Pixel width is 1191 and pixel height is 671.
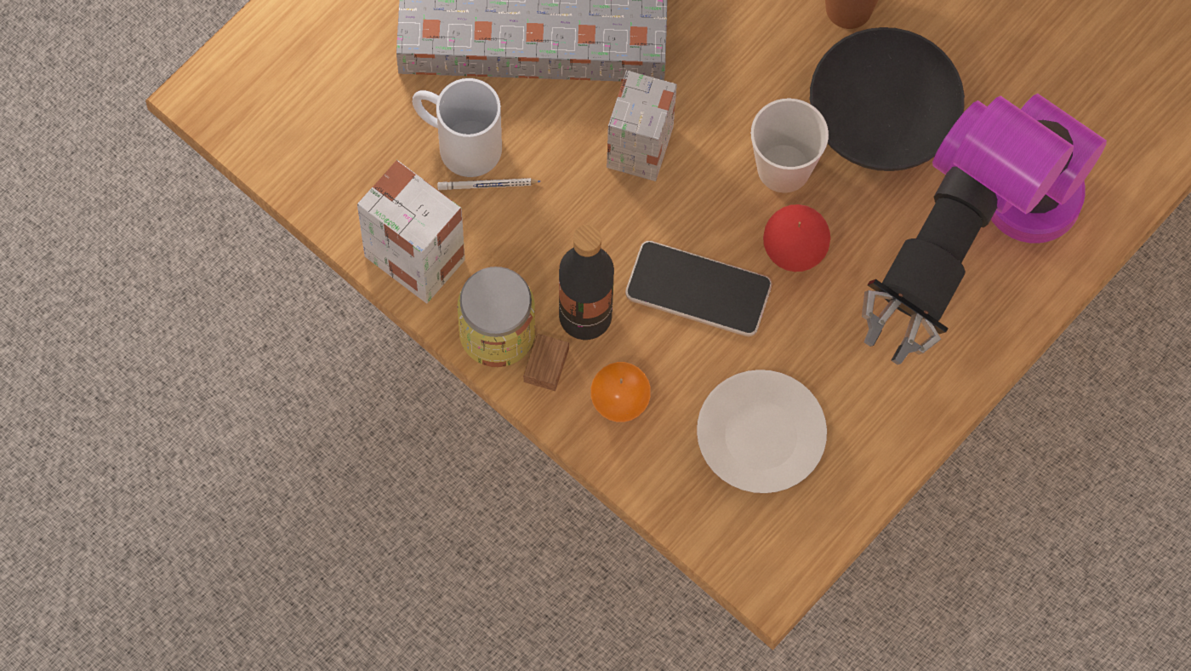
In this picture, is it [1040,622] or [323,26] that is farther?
[1040,622]

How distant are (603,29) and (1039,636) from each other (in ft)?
3.39

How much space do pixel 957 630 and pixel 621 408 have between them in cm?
81.1

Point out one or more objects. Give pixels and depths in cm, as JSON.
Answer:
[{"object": "jar", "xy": [496, 317], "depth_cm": 360.8}, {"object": "block", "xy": [546, 362], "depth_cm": 367.9}]

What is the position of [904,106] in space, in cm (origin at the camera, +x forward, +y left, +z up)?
(381.4, -35.7, 26.3)

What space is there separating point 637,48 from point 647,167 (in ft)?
0.46

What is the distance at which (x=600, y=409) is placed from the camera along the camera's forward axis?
3645mm

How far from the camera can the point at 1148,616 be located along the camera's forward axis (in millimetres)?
4257

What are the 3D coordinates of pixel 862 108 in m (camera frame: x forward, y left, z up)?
(3.813, -0.307, 0.261)

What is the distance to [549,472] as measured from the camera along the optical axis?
4.32m

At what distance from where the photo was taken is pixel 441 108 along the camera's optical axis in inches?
146.38

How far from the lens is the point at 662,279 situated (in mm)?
3731

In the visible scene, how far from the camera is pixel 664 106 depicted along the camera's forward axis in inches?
145.10

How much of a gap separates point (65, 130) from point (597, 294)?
1169mm

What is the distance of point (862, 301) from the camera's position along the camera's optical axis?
373.3 cm

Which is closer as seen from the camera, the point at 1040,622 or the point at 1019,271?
the point at 1019,271

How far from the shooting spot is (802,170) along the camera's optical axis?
369.8 cm
